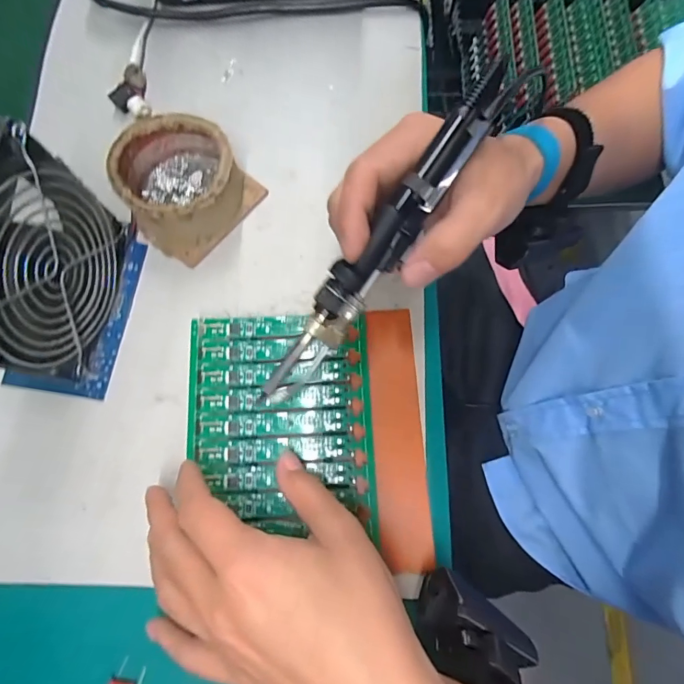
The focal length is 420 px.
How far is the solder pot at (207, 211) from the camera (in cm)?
30.7
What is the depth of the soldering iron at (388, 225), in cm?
21.4
